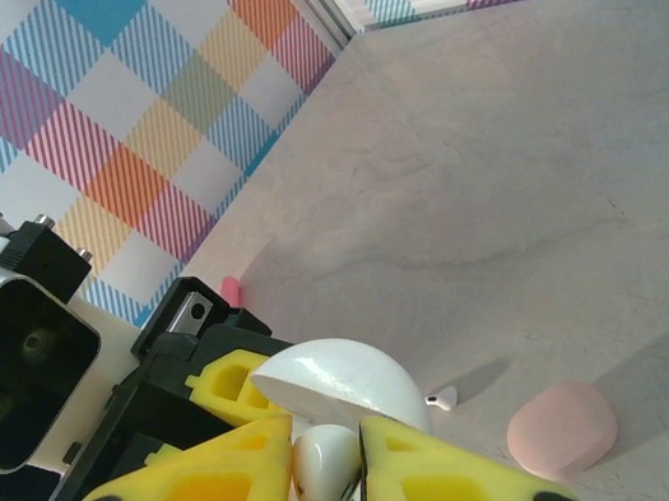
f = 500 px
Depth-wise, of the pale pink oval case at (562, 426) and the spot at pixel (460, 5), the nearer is the pale pink oval case at (562, 426).
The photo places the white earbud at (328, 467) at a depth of 8 centimeters.
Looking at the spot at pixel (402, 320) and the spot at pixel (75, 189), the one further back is the spot at pixel (75, 189).
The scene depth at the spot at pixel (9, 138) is 61 centimeters.
